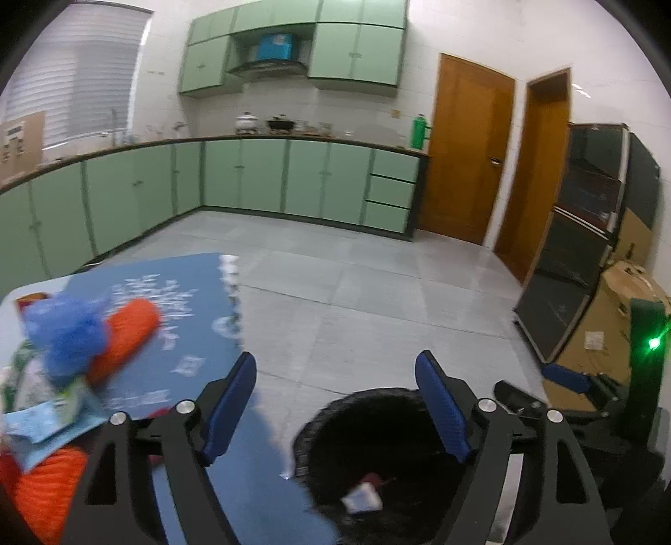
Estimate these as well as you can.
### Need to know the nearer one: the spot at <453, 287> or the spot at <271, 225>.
spot at <453, 287>

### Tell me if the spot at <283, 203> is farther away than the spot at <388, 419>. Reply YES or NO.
YES

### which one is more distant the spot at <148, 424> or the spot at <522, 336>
spot at <522, 336>

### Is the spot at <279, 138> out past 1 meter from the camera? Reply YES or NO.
YES

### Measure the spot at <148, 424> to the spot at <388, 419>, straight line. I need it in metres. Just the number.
0.51

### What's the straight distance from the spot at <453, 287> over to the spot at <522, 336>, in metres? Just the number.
0.56

